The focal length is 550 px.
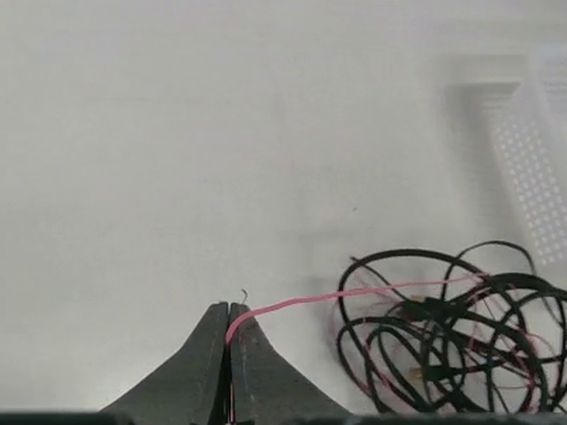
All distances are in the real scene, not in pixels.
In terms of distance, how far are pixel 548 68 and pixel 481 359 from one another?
1.039 ft

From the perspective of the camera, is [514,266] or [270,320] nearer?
[270,320]

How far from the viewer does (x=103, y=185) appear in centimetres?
46.7

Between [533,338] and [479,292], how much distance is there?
12.8 centimetres

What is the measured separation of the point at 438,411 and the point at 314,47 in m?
0.395

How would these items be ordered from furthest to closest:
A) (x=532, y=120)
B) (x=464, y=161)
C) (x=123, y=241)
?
(x=464, y=161) → (x=532, y=120) → (x=123, y=241)

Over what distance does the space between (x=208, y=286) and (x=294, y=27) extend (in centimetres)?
31.6

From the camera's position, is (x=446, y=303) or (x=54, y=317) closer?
(x=54, y=317)

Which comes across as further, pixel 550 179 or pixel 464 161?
pixel 464 161

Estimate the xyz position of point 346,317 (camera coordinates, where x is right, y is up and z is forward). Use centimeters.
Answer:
(5.7, -9.5, 50.3)

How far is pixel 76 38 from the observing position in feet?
1.675

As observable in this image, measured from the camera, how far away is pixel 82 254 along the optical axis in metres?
0.437

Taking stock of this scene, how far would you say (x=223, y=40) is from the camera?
0.577 m

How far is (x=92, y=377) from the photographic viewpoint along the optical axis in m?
0.405

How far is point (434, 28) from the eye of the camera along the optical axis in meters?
0.713

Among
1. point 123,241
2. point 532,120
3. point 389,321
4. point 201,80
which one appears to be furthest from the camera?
point 532,120

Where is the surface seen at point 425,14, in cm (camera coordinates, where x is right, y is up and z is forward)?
(17.4, 24.3, 71.6)

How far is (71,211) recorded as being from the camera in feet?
1.464

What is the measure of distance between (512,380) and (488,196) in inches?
7.97

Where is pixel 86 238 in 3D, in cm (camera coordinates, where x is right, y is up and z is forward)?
(-16.3, -2.1, 44.3)

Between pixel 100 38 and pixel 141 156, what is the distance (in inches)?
5.02

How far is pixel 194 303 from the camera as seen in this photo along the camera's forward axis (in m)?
0.459

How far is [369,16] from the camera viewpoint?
26.59 inches
